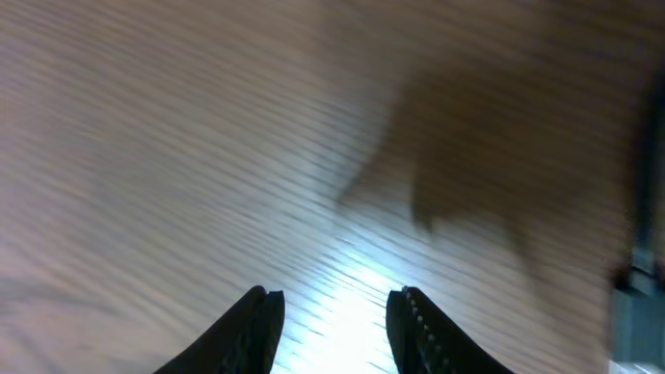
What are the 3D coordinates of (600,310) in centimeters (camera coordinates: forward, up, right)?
(11.0, -4.0, 8.8)

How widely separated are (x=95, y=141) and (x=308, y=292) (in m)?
0.113

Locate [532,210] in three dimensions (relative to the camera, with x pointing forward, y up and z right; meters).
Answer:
(0.109, -0.007, 0.064)

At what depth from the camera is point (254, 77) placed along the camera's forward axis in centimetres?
12.1

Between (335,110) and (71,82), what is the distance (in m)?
0.116

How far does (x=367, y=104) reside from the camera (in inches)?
4.48

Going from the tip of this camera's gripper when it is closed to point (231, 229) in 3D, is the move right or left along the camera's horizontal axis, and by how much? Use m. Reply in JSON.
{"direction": "left", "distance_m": 0.042}

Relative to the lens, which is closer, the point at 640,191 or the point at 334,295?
the point at 640,191

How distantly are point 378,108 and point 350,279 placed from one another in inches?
2.56

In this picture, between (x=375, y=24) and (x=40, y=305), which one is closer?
(x=375, y=24)

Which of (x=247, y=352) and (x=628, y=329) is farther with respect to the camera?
(x=628, y=329)

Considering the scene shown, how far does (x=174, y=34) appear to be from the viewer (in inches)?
4.92

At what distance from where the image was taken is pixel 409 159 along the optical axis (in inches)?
4.50

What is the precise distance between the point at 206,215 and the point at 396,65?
0.094 meters

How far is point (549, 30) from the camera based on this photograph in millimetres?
96

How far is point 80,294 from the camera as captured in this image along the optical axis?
170 mm

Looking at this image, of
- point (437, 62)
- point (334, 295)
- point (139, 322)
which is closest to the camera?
point (437, 62)

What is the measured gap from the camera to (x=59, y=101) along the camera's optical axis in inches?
5.71

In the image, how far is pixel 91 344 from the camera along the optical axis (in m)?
0.176

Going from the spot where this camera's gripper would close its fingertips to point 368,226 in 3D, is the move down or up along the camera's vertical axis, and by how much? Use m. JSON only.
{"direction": "up", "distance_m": 0.019}

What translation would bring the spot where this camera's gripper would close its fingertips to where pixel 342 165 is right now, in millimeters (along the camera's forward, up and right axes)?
(25, 42, 4)

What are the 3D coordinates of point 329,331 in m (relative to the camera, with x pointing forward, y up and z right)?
(0.138, -0.059, -0.002)

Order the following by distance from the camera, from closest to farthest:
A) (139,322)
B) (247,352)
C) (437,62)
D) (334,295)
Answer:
(247,352)
(437,62)
(334,295)
(139,322)

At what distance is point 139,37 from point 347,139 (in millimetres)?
90

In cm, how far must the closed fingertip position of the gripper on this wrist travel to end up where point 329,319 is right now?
4.6

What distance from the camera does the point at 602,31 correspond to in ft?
0.307

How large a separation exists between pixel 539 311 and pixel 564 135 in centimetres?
6.0
